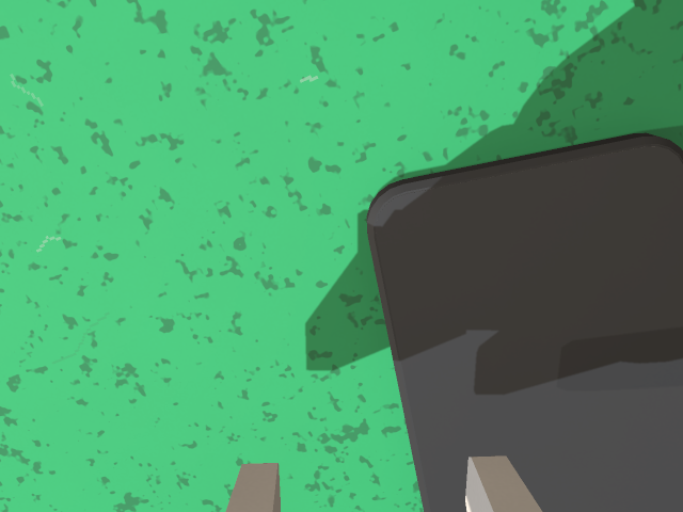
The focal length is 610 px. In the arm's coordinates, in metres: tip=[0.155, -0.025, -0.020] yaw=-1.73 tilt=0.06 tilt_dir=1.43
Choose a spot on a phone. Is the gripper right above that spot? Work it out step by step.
Phone: pixel (541, 322)
Going straight down, the gripper lands at: (369, 376)
Offset right in the picture: about 0.041 m
Offset up in the picture: about 0.021 m
Picture right, in the arm's axes = (cos(yaw), sin(yaw)) = (cos(-1.73), sin(-1.73)) = (-0.159, -0.987)
Picture up, in the arm's axes = (-sin(yaw), cos(yaw)) = (0.987, -0.159)
Move = offset right * picture right + offset up * picture up = 0.041 * (-0.159, -0.987) + 0.021 * (0.987, -0.159) = (0.014, -0.044) m
Target = tip + move = (0.155, -0.025) + (0.014, -0.044) = (0.169, -0.069) m
Distance to move = sqrt(0.014^2 + (-0.044)^2) = 0.046 m
Lined up (within 0.02 m)? 0.046 >= 0.02, so no
